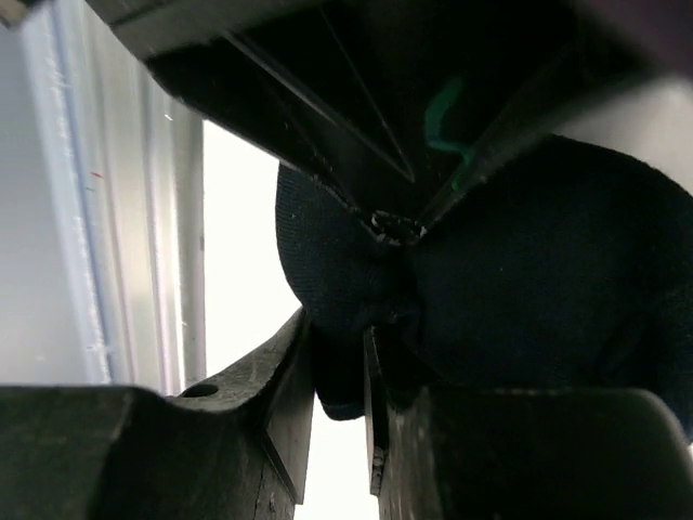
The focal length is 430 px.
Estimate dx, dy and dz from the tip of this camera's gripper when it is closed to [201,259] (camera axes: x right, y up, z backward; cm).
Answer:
(-6.5, 1.8, -4.7)

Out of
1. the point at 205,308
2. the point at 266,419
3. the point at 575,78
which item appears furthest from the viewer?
the point at 205,308

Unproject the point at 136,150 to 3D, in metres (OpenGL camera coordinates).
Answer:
(-0.097, 0.048, -0.187)

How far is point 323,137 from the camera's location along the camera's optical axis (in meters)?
0.088

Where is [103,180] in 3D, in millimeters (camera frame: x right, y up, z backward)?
(-123, 38, -206)

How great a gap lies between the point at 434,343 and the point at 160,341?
6.70 inches

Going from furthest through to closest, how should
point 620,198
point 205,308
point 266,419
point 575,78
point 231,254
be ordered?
point 205,308
point 231,254
point 620,198
point 266,419
point 575,78

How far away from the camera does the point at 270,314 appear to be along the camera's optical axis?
0.188m

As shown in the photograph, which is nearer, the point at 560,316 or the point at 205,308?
the point at 560,316

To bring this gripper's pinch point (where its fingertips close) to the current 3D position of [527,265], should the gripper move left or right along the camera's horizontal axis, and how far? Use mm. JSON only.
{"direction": "right", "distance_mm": 53}

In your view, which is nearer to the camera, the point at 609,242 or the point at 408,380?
the point at 408,380

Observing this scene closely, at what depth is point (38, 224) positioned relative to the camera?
248 millimetres

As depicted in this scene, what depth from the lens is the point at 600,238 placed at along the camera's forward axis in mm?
112

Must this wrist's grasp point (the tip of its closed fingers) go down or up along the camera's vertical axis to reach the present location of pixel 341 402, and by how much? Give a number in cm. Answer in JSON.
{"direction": "down", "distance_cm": 2.5}

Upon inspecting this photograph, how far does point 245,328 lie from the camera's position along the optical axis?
0.200 meters

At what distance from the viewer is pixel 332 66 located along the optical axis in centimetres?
6.6

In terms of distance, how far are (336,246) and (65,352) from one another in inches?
10.85

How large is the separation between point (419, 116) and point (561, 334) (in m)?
0.082

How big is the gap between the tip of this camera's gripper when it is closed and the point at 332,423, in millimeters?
73

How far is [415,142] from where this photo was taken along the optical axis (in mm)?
77

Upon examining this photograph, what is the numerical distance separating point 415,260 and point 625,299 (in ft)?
0.188

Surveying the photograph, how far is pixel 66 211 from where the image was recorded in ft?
0.750

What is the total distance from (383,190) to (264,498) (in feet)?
0.213

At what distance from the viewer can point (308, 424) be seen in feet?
0.412

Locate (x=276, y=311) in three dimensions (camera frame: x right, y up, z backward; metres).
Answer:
(-0.034, -0.023, -0.185)

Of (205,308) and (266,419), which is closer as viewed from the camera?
(266,419)
